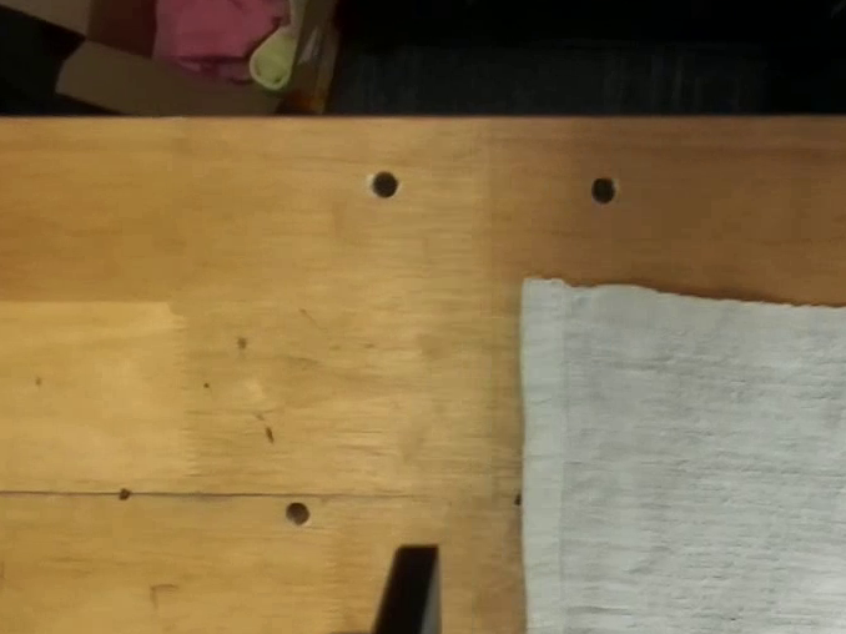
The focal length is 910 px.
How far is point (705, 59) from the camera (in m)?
1.12
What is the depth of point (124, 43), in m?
1.05
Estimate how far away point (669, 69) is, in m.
1.13
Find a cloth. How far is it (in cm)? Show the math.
Location: (209, 46)
Edge pixels: (155, 40), (263, 40)
Apparent size = 263 - 155 = 108 px
Actual size ≈ 13.5 cm
Depth = focal length · actual size / apparent size = 910 · 13.5 / 108 = 113.8 cm
